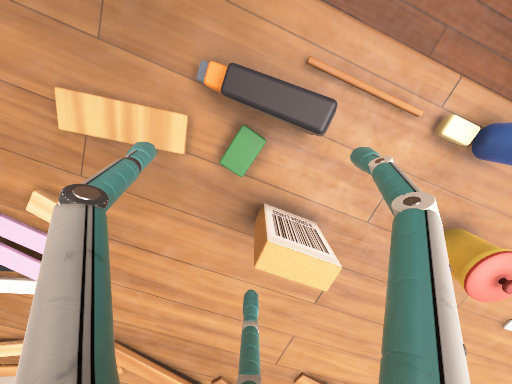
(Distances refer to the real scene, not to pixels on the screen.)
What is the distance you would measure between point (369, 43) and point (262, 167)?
0.260 meters

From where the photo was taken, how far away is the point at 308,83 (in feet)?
1.110

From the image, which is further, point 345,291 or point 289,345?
point 289,345

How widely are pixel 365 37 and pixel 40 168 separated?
0.618 metres

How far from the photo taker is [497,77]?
1.002 meters

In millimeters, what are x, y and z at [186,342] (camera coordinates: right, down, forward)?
(-185, 401, 539)

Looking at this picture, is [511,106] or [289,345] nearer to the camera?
[511,106]

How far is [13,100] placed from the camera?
1.135 ft

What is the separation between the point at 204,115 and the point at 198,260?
0.307 m

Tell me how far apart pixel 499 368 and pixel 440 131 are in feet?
2.462

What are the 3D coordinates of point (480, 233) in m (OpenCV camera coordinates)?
(0.481, 0.089, 0.433)

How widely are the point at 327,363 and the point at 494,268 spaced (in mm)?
465

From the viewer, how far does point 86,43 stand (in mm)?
319

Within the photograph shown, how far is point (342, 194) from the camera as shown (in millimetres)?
403

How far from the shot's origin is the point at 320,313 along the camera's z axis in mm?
506

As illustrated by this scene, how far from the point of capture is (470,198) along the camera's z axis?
0.407m

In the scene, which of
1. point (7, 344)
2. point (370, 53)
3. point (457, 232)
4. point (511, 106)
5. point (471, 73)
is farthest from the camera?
point (471, 73)

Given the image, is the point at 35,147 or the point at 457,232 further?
the point at 457,232

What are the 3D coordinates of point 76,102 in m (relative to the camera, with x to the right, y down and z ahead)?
(-0.300, -0.150, 0.338)

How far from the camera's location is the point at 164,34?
1.036 feet

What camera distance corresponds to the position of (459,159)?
0.381 metres

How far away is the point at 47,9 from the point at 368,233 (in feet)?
2.218

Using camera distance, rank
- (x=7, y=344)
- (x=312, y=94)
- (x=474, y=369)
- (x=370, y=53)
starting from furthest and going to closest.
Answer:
1. (x=474, y=369)
2. (x=7, y=344)
3. (x=370, y=53)
4. (x=312, y=94)
